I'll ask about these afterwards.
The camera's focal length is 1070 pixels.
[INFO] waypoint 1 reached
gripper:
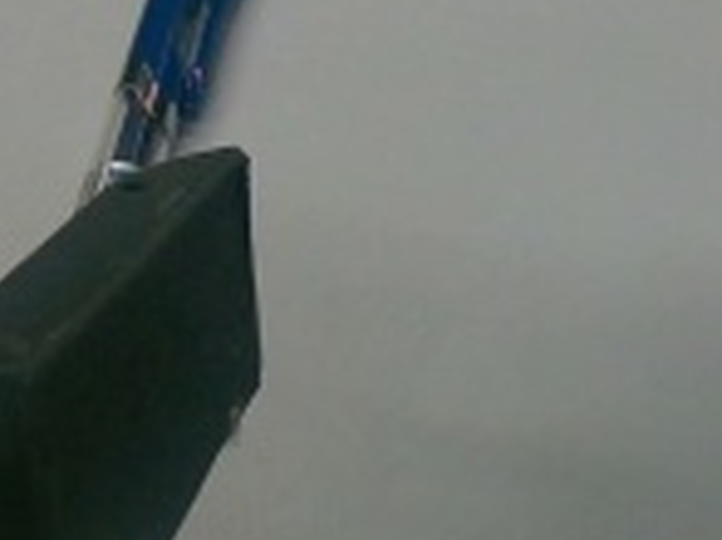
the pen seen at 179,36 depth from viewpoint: 19.8 cm.
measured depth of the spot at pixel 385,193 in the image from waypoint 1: 18.3 cm.
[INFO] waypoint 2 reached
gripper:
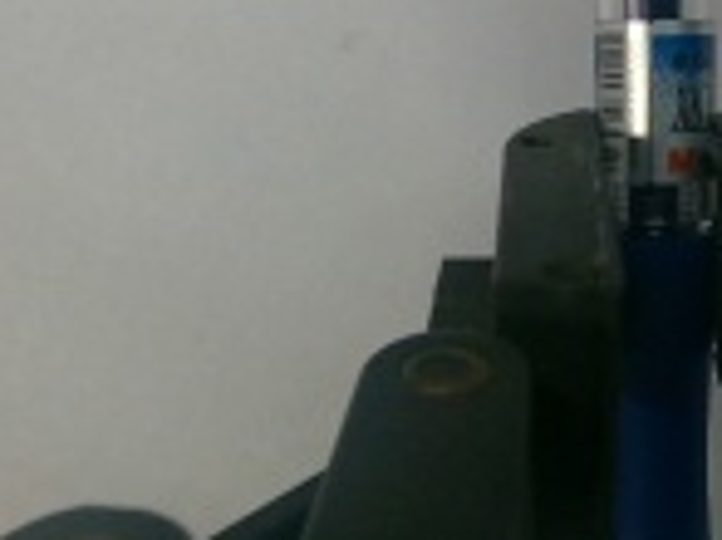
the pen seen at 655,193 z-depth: 9.0 cm.
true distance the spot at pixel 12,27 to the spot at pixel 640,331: 11.6 cm.
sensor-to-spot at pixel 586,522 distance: 7.7 cm.
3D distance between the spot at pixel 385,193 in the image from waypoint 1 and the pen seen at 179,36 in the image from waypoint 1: 5.0 cm.
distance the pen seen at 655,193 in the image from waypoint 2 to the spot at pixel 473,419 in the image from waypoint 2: 3.4 cm.
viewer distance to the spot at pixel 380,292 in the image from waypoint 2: 15.0 cm.
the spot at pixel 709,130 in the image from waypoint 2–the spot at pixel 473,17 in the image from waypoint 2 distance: 5.6 cm.
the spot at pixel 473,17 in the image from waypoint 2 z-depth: 14.1 cm.
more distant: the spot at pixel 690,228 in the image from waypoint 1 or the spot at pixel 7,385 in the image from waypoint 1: The spot at pixel 690,228 in the image from waypoint 1.
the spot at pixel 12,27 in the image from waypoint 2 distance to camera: 16.8 cm.
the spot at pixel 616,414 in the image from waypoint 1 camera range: 15.8 cm.
